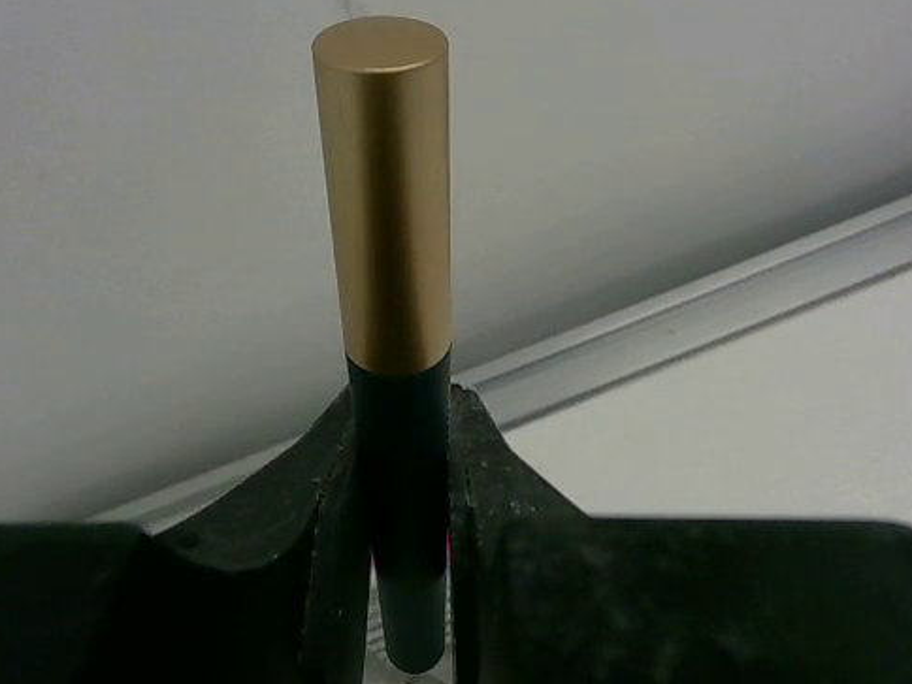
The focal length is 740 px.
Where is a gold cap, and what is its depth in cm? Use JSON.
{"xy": [377, 65], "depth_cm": 7.3}
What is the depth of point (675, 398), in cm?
36.4
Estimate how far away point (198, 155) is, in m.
0.294
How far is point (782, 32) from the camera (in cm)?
33.5
